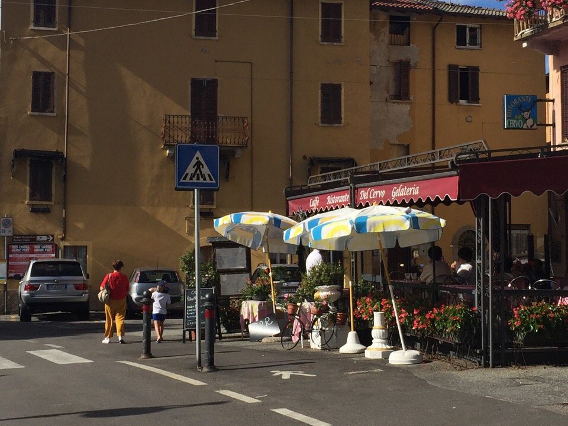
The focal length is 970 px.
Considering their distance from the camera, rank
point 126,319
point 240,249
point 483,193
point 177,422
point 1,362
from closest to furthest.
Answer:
point 177,422, point 483,193, point 1,362, point 240,249, point 126,319

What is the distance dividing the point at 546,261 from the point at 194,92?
1848cm

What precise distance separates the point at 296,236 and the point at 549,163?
17.3 ft

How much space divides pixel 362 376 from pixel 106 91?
24.8 metres

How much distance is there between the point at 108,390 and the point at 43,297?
17.5 m

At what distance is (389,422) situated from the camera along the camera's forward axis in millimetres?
9719

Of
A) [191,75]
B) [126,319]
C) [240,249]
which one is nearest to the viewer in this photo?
[240,249]

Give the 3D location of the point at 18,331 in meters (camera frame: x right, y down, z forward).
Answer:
(-6.94, 3.08, 25.65)

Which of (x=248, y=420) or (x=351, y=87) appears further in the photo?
(x=351, y=87)

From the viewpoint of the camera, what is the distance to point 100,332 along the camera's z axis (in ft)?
82.0

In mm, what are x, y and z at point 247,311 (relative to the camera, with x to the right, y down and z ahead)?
(-811, 2164, 21488)

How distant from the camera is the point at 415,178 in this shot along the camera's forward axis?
16.0 meters

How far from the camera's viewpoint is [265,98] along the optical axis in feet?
122

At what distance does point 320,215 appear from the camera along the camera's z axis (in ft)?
55.6

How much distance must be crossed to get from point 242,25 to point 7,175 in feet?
34.1

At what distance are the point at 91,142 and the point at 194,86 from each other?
4.44 m

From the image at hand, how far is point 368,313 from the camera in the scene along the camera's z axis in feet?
56.6

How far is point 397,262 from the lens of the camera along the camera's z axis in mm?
32385

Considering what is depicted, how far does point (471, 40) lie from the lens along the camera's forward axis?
39558mm

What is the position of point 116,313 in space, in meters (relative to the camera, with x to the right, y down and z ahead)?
(-3.60, 2.15, 21.09)

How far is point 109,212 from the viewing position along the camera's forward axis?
117 feet

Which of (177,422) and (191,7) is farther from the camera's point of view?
(191,7)

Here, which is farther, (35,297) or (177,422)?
(35,297)
